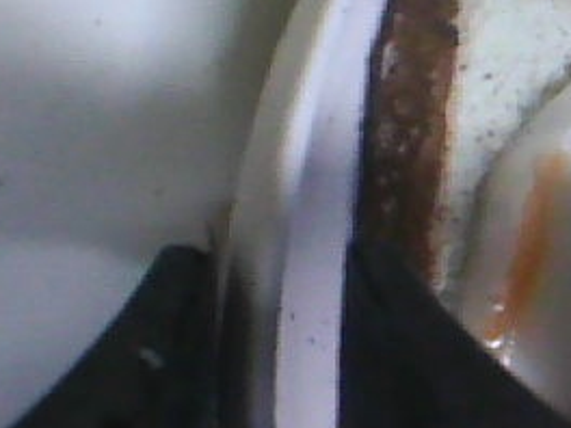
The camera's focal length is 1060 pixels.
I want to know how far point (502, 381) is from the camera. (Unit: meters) 0.087 m
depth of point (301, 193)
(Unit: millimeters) 142 mm
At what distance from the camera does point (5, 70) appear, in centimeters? 12.4 cm
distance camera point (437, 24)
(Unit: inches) 5.9 in
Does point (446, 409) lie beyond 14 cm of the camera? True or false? false
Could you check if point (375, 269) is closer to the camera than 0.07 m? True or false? false
